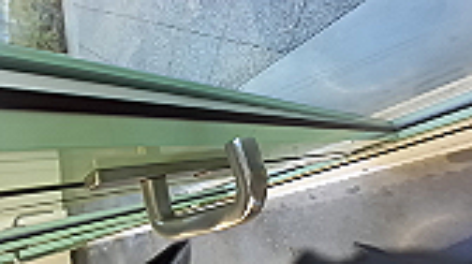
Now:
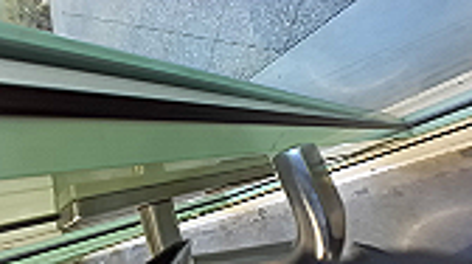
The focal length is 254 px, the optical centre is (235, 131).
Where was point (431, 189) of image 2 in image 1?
[419, 190]
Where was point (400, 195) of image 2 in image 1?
[389, 194]
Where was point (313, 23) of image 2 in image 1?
[315, 26]
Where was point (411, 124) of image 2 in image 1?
[398, 127]
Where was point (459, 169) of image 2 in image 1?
[445, 172]
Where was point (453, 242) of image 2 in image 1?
[437, 241]
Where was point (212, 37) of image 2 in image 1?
[218, 36]
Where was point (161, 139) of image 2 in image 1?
[160, 126]
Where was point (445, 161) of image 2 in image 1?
[432, 164]
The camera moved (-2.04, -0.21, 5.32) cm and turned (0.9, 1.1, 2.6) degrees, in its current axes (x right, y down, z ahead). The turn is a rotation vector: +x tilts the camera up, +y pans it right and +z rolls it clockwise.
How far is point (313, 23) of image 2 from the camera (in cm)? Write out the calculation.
Same point in image 1: (315, 26)
Lens distortion: small
Corrected for the turn = (315, 26) rotated by (-0.9, -1.1, -2.6) degrees = (304, 28)
Parallax in x = 304 − 313 = -9 px, too small to triangulate
Depth ≈ 97.2 cm
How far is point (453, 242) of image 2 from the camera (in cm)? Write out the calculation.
Same point in image 1: (437, 241)
Lens distortion: small
Corrected for the turn = (437, 241) rotated by (-0.9, -1.1, -2.6) degrees = (435, 235)
Parallax in x = 435 − 453 = -18 px
Pixels from centre = 435 − 235 = 200 px
Depth = (focal length × move right − pixels from centre × move ahead) ÷ parallax = (254 × (-2.04) − 200 × 5.32) ÷ (-18) = (-518.16 − 1064) ÷ (-18) = -1582.16 ÷ (-18) = 87.9 cm
